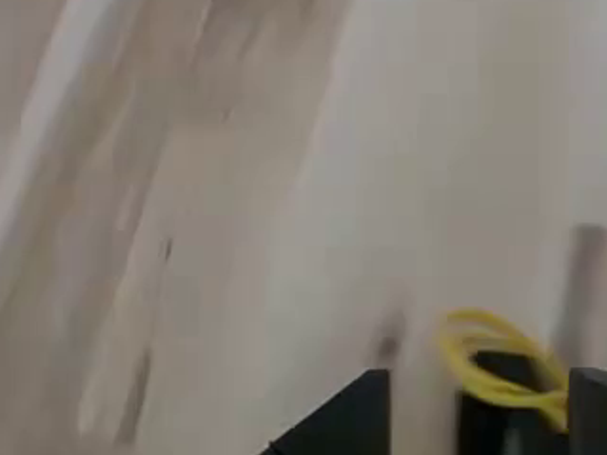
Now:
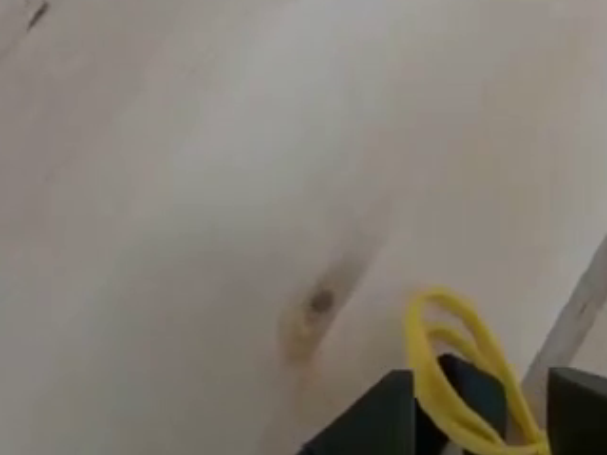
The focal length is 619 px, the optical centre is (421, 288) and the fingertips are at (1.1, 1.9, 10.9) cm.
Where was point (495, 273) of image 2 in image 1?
[497, 282]
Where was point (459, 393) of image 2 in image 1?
[494, 373]
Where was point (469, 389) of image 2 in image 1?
[500, 367]
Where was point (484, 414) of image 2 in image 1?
[517, 379]
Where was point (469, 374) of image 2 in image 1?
[500, 358]
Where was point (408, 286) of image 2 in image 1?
[437, 316]
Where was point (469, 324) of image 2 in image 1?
[489, 325]
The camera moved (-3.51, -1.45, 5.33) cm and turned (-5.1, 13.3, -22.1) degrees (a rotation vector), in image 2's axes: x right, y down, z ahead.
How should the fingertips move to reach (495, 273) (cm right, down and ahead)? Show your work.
Match in image 1: (497, 282)
Lens distortion: small
With the camera's turn undone = (497, 282) rotated by (5.1, -13.3, 22.1) degrees = (363, 230)
Disparity in x = 363 - 495 = -132 px
Pixels from centre = 363 - 421 = -58 px
Depth = (focal length × move right - pixels from centre × move ahead) / disparity = (619 × (-3.51) - (-58) × 5.33) / (-132) = (-2172.69 - (-309.14)) / (-132) = -1863.55 / (-132) = 14.1 cm
Right of the camera = (x - centre x) × depth / focal length = (495 - 421) × 14.1 / 619 = 1.7 cm
Down from the camera = (y - centre y) × depth / focal length = (273 - 288) × 14.1 / 619 = -0.3 cm
Offset = (right, down, depth) - fingertips = (1.7, -0.3, 14.1) - (1.1, 1.9, 10.9) = (0.6, -2.2, 3.2) cm
If I closed now, would that point be between the fingertips? no
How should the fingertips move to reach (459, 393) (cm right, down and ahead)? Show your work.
Match in image 1: (494, 373)
Lens distortion: small
With the camera's turn undone = (494, 373) rotated by (5.1, -13.3, 22.1) degrees = (326, 312)
Disparity in x = 326 - 459 = -133 px
Pixels from centre = 326 - 421 = -95 px
Depth = (focal length × move right - pixels from centre × move ahead) / disparity = (619 × (-3.51) - (-95) × 5.33) / (-133) = (-2172.69 - (-506.35)) / (-133) = -1666.34 / (-133) = 12.5 cm
Right of the camera = (x - centre x) × depth / focal length = (459 - 421) × 12.5 / 619 = 0.8 cm
Down from the camera = (y - centre y) × depth / focal length = (393 - 288) × 12.5 / 619 = 2.1 cm
Offset = (right, down, depth) - fingertips = (0.8, 2.1, 12.5) - (1.1, 1.9, 10.9) = (-0.3, 0.2, 1.6) cm
If I closed now, would that point be between the fingertips? maybe
